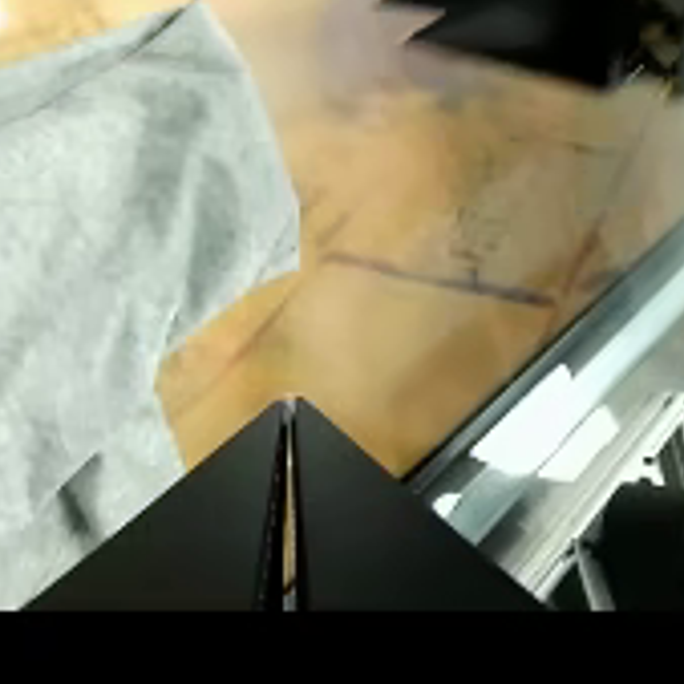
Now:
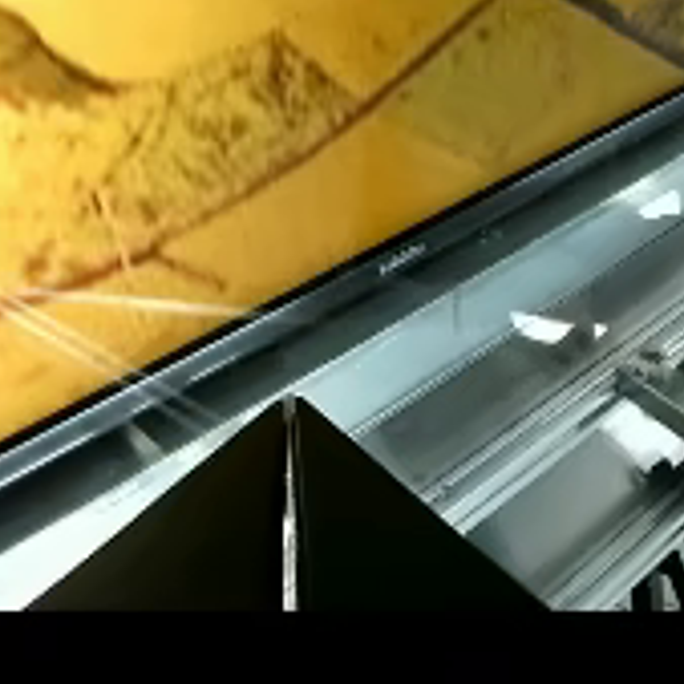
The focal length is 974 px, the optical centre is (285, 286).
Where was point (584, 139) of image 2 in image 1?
[429, 458]
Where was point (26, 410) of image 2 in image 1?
out of view
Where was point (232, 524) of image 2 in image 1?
on the gripper
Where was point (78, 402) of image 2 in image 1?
out of view
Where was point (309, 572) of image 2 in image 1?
on the gripper
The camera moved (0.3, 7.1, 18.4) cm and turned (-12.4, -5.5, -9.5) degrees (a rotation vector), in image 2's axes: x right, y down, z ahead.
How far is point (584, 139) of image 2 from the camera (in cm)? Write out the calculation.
Same point in image 1: (429, 458)
Lens distortion: small
Corrected for the turn = (429, 458) rotated by (12.4, 5.5, 9.5) degrees = (510, 277)
Parallax in y = 277 - 139 = 138 px
Pixels from centre = 277 - 286 = -9 px
Depth = (focal length * move down - pixels from centre * move ahead) / parallax = (974 * 7.1 - (-9) * 18.4) / 138 = (6915.4 - (-165.6)) / 138 = 7081 / 138 = 51.3 cm
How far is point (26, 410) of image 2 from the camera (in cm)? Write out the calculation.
Same point in image 1: out of view, so can't triangulate
Depth ≈ 34.2 cm
